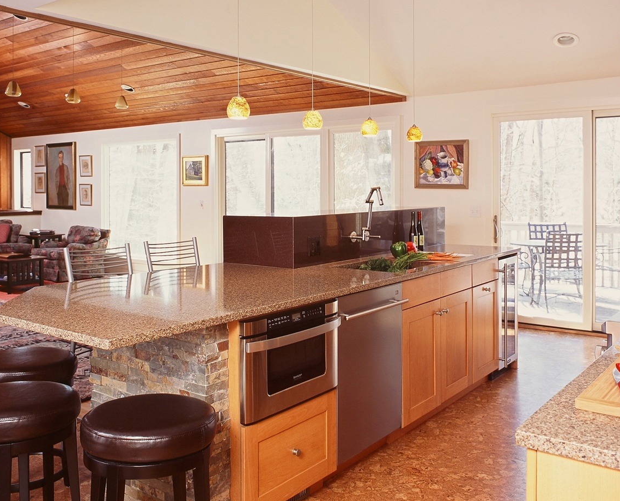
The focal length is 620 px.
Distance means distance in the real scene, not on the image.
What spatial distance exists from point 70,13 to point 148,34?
600mm

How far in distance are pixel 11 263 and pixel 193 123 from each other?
320 cm

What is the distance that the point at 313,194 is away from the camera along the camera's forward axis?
321 inches

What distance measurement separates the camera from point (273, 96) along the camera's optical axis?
755 centimetres

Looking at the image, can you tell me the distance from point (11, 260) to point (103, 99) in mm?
2621

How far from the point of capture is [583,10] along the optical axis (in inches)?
197

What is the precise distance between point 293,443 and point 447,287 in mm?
1563

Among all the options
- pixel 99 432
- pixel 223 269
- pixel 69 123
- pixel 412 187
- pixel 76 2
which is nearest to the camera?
pixel 99 432

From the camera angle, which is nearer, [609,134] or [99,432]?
[99,432]

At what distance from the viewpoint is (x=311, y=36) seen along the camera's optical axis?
19.4 feet

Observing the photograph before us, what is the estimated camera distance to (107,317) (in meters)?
2.20

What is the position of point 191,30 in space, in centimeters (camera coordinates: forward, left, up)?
(505, 97, 180)

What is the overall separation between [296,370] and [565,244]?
4436 millimetres

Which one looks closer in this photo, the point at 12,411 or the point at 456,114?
the point at 12,411

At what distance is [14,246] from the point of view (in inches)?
391

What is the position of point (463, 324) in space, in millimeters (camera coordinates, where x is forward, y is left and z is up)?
(3935, -983, -473)

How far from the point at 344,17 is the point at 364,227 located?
9.73 ft

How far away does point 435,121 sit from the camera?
6.84 m

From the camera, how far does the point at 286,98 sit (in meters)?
7.61

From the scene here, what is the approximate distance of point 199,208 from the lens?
9.24m

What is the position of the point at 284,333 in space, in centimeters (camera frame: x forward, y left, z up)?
(251, 10, -34)

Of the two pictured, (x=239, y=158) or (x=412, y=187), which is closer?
(x=412, y=187)

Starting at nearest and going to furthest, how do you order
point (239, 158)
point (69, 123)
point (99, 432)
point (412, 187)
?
1. point (99, 432)
2. point (412, 187)
3. point (239, 158)
4. point (69, 123)
